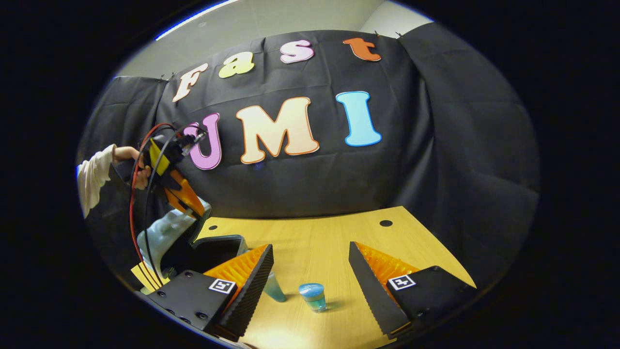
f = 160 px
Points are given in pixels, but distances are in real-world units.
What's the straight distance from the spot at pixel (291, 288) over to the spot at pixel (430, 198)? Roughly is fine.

Roughly 83 centimetres.

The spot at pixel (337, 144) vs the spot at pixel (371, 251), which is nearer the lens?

The spot at pixel (371, 251).

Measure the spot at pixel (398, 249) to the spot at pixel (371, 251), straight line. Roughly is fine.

Roughly 41 centimetres.

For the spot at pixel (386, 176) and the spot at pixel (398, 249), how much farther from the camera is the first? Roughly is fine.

Roughly 26 centimetres.

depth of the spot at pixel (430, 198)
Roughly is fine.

Roughly 65 centimetres.

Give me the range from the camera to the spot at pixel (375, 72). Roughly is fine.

Roughly 56 centimetres.

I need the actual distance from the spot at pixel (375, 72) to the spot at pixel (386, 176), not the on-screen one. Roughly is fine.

Roughly 62 centimetres.

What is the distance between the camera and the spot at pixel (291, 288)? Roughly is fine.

Roughly 32 centimetres.

